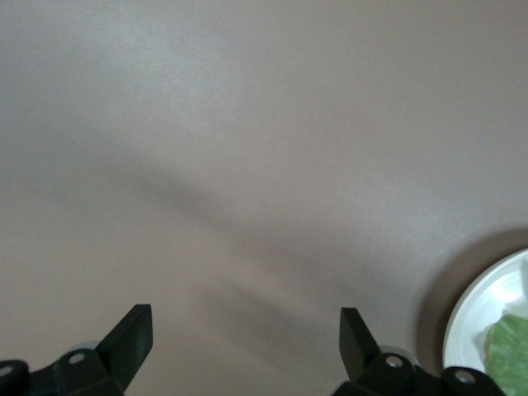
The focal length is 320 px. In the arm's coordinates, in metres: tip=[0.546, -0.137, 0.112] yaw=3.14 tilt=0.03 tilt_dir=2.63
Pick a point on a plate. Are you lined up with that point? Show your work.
Plate: at (497, 293)
Spot straight below the gripper: (250, 258)
Error right in the picture ≈ 0.217 m
Error up in the picture ≈ -0.036 m
Picture right, in the arm's axes = (cos(yaw), sin(yaw)) = (cos(3.14), sin(3.14)) = (-1.000, 0.002)
Picture up, in the arm's axes = (-sin(yaw), cos(yaw)) = (-0.002, -1.000)
Move = error right × picture right + error up × picture up = 0.217 × (-1.000, 0.002) + (-0.036) × (-0.002, -1.000) = (-0.217, 0.036) m
Target = tip + move = (0.546, -0.137) + (-0.217, 0.036) = (0.329, -0.101) m
Distance to move = √((-0.217)² + 0.036²) = 0.220 m
Lined up (within 0.02 m)? 0.220 ≥ 0.02, so no
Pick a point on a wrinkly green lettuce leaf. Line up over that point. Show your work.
Wrinkly green lettuce leaf: at (506, 342)
Spot straight below the gripper: (250, 258)
Error right in the picture ≈ 0.226 m
Error up in the picture ≈ -0.081 m
Picture right, in the arm's axes = (cos(yaw), sin(yaw)) = (cos(3.14), sin(3.14)) = (-1.000, 0.002)
Picture up, in the arm's axes = (-sin(yaw), cos(yaw)) = (-0.002, -1.000)
Move = error right × picture right + error up × picture up = 0.226 × (-1.000, 0.002) + (-0.081) × (-0.002, -1.000) = (-0.226, 0.081) m
Target = tip + move = (0.546, -0.137) + (-0.226, 0.081) = (0.320, -0.056) m
Distance to move = √((-0.226)² + 0.081²) = 0.240 m
Already lined up (within 0.02 m)? 0.240 ≥ 0.02, so no
